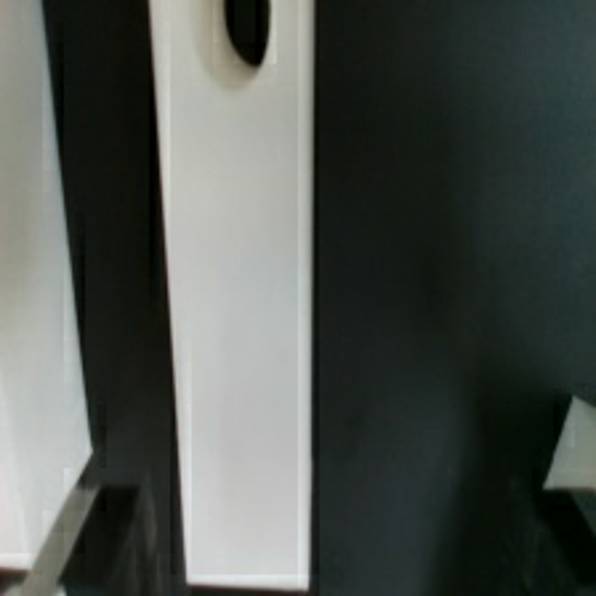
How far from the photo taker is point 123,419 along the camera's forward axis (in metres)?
0.133

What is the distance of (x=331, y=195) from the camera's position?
0.379 ft

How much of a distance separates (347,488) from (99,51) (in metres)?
0.100

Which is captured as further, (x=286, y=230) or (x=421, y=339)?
(x=421, y=339)

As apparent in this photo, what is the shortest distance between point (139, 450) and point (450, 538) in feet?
0.332

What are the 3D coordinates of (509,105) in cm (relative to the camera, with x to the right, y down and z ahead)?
(5.3, -2.7, 10.9)

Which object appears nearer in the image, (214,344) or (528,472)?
(214,344)

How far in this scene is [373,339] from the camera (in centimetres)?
12.3

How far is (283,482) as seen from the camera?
0.325 feet

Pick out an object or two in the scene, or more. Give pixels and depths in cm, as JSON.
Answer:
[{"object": "long white slab", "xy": [235, 320], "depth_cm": 9.1}]

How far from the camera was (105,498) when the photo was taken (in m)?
0.076

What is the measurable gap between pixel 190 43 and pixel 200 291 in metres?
0.028

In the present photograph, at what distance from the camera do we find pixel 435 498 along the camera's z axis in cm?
13.3

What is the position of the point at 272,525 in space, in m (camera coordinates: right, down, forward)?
(-0.007, 0.032, 0.101)

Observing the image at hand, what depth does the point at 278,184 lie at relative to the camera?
8.5cm

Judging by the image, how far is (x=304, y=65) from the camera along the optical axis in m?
0.081

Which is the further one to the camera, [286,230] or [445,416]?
[445,416]

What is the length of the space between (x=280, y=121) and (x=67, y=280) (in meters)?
0.078
